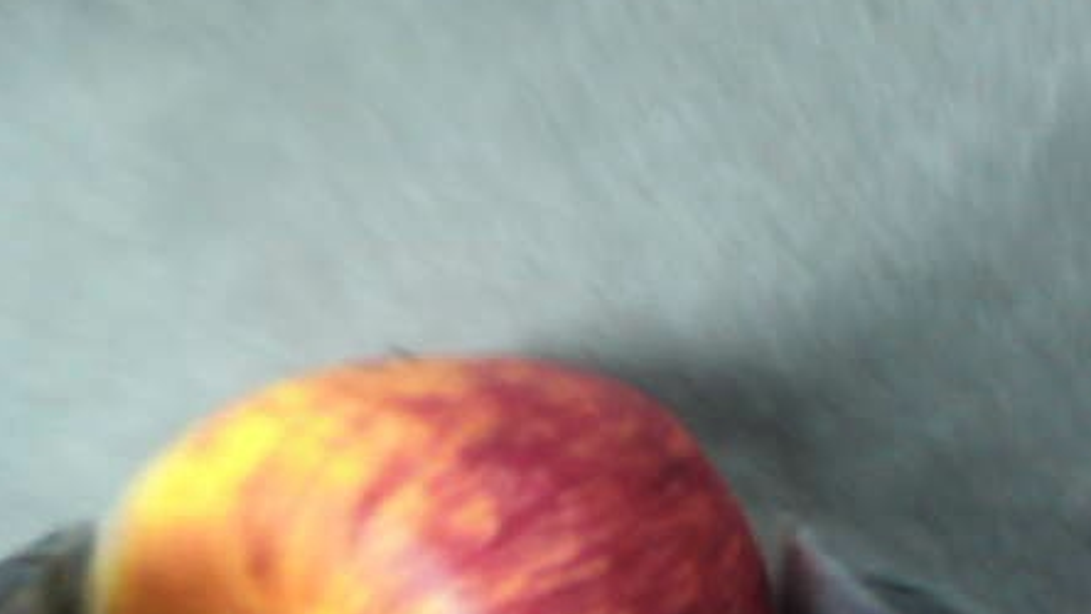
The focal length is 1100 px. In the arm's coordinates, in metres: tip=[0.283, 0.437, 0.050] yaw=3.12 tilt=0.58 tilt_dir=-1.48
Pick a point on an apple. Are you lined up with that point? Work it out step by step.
Apple: pixel (414, 598)
Spot straight below the gripper: (441, 549)
Gap right in the image ≈ 0.000 m
Gap up in the image ≈ -0.005 m
Image right, in the arm's axes = (cos(yaw), sin(yaw)) = (cos(3.12), sin(3.12)) = (-1.000, 0.022)
Image up, in the arm's axes = (-sin(yaw), cos(yaw)) = (-0.022, -1.000)
Move = gap right × image right + gap up × image up = 0.000 × (-1.000, 0.022) + (-0.005) × (-0.022, -1.000) = (0.000, 0.005) m
New position = tip + move = (0.283, 0.437) + (0.000, 0.005) = (0.283, 0.442) m
Distance to move = √(0.000² + 0.005²) = 0.005 m
Lined up (within 0.02 m)? 0.005 < 0.02, so yes
